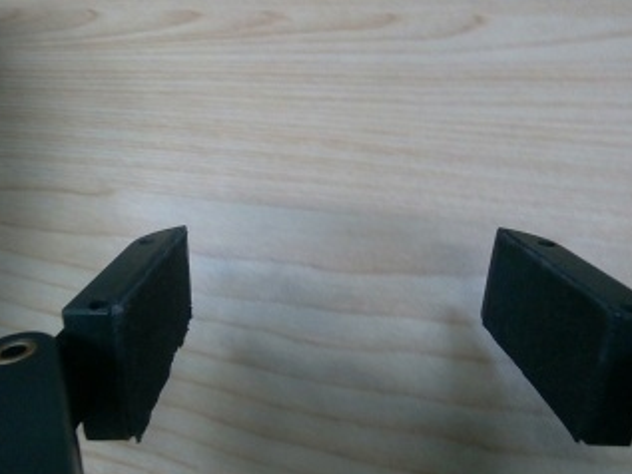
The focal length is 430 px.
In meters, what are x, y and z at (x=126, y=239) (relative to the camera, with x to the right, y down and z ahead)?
(-0.059, 0.001, 0.132)

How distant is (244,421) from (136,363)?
0.045 meters

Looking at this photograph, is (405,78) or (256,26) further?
(256,26)

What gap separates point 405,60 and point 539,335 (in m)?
0.117

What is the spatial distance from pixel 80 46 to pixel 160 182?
0.090 meters

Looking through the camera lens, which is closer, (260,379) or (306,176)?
(260,379)

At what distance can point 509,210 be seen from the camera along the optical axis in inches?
5.07

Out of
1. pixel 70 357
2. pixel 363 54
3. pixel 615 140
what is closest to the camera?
pixel 70 357

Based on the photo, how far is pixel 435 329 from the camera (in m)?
0.113

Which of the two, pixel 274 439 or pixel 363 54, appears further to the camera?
pixel 363 54

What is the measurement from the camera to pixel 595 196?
0.129 meters

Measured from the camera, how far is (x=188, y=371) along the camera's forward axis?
0.112 metres

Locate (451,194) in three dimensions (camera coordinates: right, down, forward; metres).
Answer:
(0.041, -0.013, 0.133)

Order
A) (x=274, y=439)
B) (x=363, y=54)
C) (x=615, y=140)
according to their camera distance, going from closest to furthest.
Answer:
(x=274, y=439) → (x=615, y=140) → (x=363, y=54)

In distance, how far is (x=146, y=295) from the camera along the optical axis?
74 mm

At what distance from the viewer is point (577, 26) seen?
6.47 inches

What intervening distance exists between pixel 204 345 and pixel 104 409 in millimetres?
48

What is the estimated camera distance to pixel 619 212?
0.126 metres

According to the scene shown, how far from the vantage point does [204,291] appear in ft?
0.401

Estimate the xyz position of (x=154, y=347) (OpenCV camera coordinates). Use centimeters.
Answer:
(-2.9, 2.0, 7.7)

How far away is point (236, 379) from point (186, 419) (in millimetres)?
15

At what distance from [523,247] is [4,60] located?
0.707 feet

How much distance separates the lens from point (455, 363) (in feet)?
0.357
